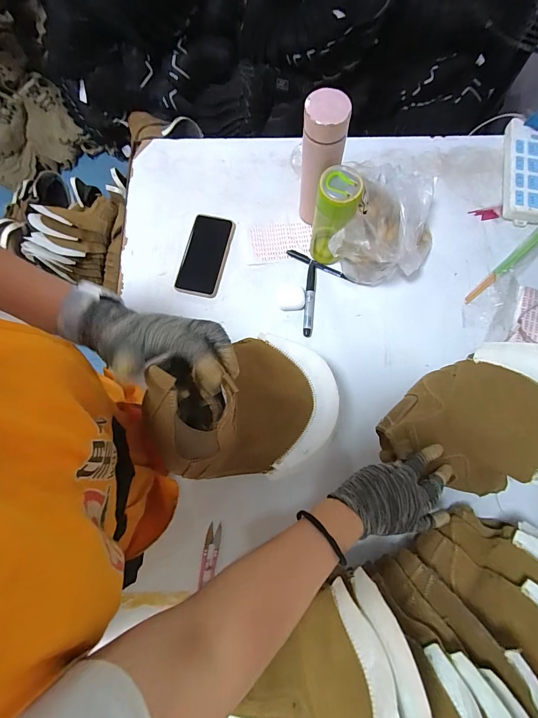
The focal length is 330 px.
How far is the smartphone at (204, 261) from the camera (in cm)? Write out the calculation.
Opposite edges: (216, 217), (194, 295)
Physical span parallel to the image plane ≈ 15.5 cm
Span in pixels = √((216 - 194)² + (295 - 217)²) = 81 px
Distance = focal length · physical span / span in pixels = 330 · 15.5 / 81 = 63.1 cm
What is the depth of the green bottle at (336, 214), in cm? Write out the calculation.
Opposite edges: (344, 166), (326, 265)
Physical span parallel to the image plane ≈ 16.7 cm
Span in pixels = √((344 - 326)² + (265 - 166)²) = 101 px
Distance = focal length · physical span / span in pixels = 330 · 16.7 / 101 = 54.6 cm
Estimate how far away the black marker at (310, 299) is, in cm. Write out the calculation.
Opposite edges: (312, 262), (306, 338)
Physical span parallel to the image plane ≈ 13.9 cm
Span in pixels = √((312 - 306)² + (338 - 262)²) = 76 px
Distance = focal length · physical span / span in pixels = 330 · 13.9 / 76 = 60.4 cm
